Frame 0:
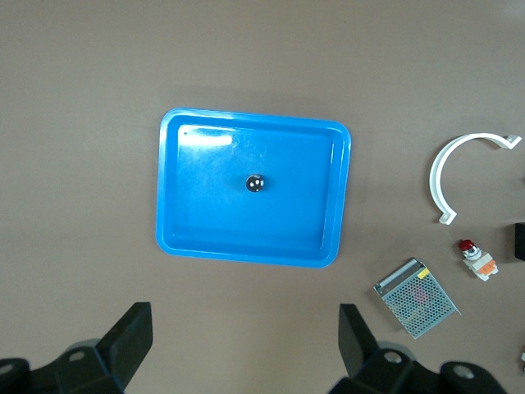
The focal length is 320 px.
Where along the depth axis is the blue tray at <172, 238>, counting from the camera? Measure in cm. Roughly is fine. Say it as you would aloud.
sixty centimetres
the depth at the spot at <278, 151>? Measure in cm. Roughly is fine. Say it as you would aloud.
fifty-nine centimetres
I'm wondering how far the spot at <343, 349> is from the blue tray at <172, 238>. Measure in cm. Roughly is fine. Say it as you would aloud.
fifty-one centimetres
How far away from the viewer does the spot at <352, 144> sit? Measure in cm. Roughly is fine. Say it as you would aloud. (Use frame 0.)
fifty-nine centimetres
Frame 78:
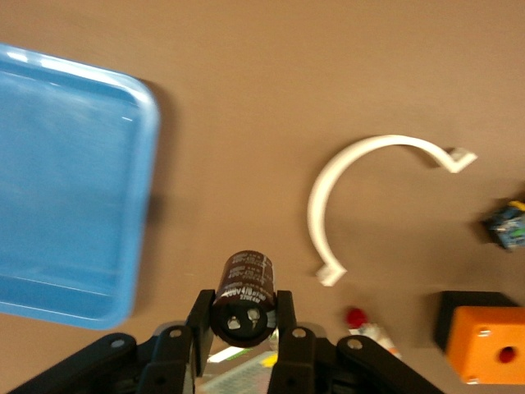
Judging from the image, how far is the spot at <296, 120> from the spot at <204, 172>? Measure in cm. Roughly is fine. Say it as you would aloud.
eleven centimetres
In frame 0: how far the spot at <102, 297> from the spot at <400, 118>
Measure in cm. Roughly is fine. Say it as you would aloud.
sixty-seven centimetres
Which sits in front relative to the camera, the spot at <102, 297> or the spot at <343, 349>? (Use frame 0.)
the spot at <343, 349>
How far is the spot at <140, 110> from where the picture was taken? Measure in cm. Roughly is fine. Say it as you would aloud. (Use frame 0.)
fifty-eight centimetres
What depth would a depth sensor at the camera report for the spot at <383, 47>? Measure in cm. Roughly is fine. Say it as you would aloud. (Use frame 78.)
thirty centimetres
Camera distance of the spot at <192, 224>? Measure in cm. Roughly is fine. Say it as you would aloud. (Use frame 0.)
sixty centimetres
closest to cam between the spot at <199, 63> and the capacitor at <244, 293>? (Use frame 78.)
the capacitor at <244, 293>
